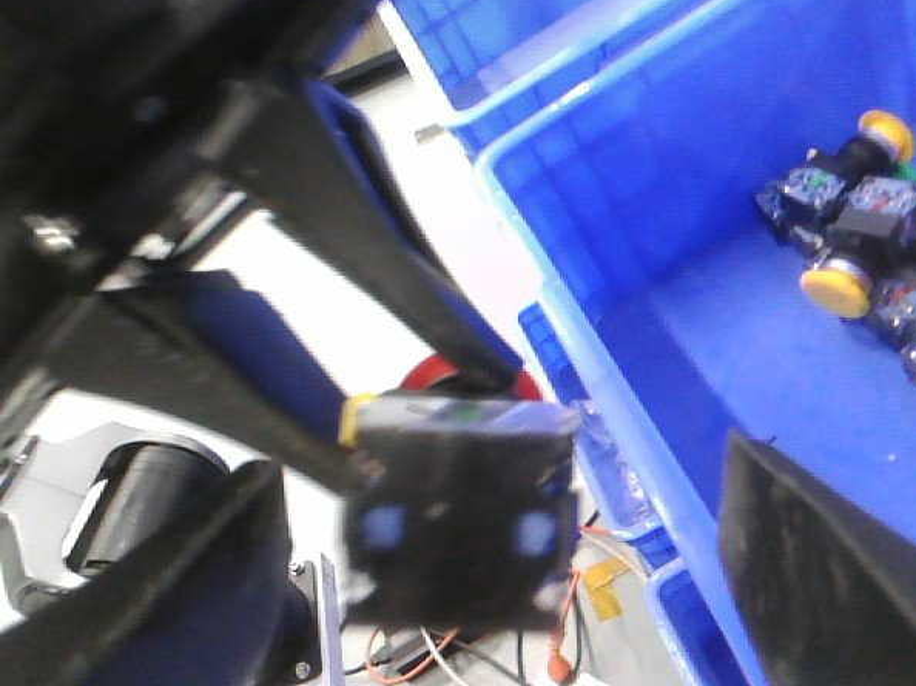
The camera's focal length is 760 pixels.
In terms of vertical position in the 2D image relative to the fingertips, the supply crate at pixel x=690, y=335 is further up.
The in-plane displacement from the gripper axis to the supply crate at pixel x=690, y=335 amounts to 127 millimetres right and 128 millimetres down.
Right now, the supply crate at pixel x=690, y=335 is 406 millimetres from the gripper tips.
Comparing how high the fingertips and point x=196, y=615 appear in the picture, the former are higher.
